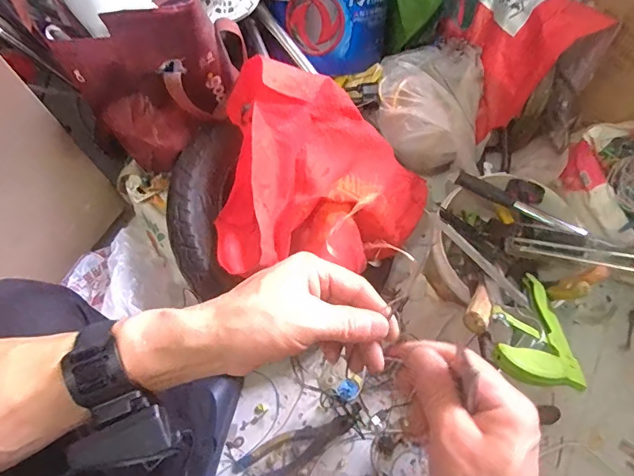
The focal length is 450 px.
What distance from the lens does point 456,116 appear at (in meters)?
0.82

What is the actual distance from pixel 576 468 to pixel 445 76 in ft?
2.29

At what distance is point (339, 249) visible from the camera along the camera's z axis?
23.91 inches

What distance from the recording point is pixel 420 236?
0.87 metres

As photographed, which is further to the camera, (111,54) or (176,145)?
(176,145)

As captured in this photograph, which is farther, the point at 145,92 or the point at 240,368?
the point at 145,92

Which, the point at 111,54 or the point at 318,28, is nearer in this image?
the point at 111,54

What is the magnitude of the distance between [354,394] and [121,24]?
25.16 inches

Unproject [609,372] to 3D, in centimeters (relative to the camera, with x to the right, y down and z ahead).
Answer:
(50.9, 23.5, 78.1)

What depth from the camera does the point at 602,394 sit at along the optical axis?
0.77m

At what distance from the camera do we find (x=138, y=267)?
0.72 m

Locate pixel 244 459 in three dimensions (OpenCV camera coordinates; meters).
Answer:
(-0.118, 0.360, 0.724)

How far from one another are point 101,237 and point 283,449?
0.49 metres

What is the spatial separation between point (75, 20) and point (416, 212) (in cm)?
59.4

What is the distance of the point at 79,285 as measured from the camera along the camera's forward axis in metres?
0.72

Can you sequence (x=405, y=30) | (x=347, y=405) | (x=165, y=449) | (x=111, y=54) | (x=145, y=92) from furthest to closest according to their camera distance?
1. (x=405, y=30)
2. (x=347, y=405)
3. (x=145, y=92)
4. (x=111, y=54)
5. (x=165, y=449)

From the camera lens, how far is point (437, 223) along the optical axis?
69.3 cm

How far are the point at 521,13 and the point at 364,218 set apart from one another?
0.46 m

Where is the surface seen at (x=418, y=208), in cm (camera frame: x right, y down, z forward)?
(16.3, -4.8, 72.1)

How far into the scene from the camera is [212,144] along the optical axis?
67.1 cm

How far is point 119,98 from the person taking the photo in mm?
687

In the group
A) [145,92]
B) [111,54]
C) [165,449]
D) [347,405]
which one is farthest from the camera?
[347,405]

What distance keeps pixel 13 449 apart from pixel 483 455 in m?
0.30
